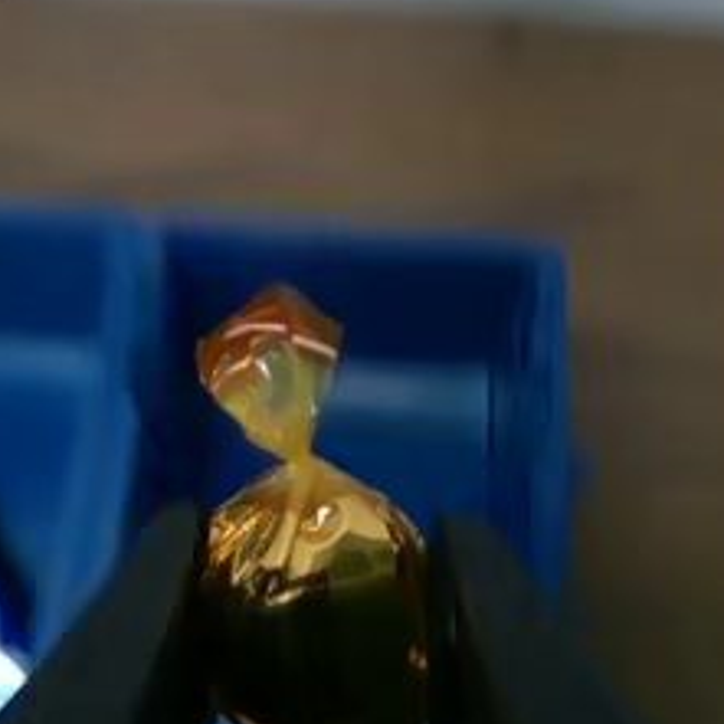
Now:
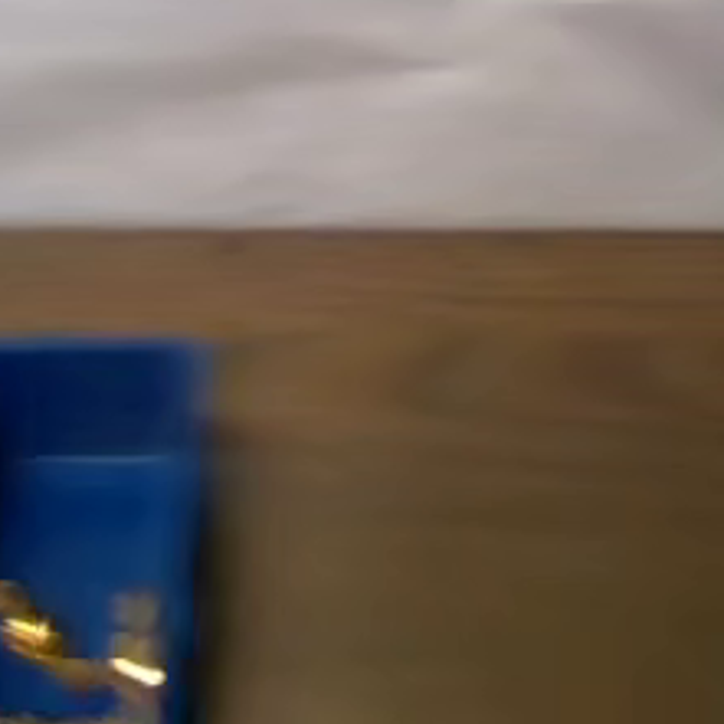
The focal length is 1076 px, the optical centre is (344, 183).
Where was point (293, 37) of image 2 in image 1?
out of view
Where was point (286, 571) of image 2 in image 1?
[632, 553]
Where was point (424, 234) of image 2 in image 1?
out of view
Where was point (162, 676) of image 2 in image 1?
out of view
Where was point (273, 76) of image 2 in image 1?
out of view
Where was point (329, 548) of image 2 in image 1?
[692, 522]
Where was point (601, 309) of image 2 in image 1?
out of view
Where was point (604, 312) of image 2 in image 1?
out of view
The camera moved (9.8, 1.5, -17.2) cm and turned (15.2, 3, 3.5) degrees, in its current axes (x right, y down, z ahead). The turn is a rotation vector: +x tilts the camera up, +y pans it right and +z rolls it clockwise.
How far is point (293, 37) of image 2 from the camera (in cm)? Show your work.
In image 1: out of view, so can't triangulate
Estimated depth ≈ 45.3 cm
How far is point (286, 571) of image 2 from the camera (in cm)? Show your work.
In image 1: (632, 553)
Lens distortion: small
With the camera's turn undone = (632, 553) rotated by (-15.2, -3, -3.5) degrees = (642, 885)
Disparity in x = 642 - 286 = 356 px
Pixels from centre = 642 - 344 = 298 px
Depth = (focal length × move right - pixels from centre × move ahead) / disparity = (1076 × 9.8 - 298 × (-17.2)) / 356 = (10544.8 - (-5125.6)) / 356 = 15670.4 / 356 = 44.0 cm
